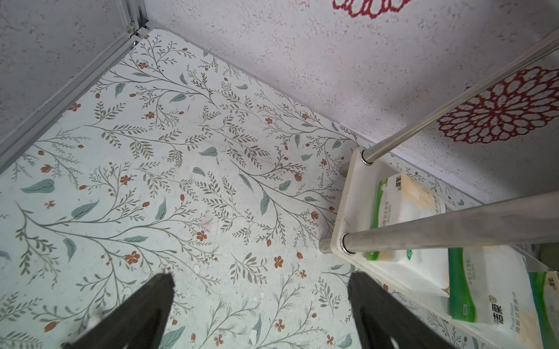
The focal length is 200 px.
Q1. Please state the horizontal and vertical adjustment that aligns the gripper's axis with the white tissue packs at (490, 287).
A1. 12.2 in to the right; 6.5 in down

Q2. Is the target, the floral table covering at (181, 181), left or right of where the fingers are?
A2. left

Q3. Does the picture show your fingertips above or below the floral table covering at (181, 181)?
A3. below

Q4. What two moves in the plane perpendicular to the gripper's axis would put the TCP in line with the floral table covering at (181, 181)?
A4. 5.3 in to the left; 2.5 in down

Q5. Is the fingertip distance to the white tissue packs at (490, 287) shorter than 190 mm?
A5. no

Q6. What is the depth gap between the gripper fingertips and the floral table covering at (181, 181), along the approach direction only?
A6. about 8.3 in

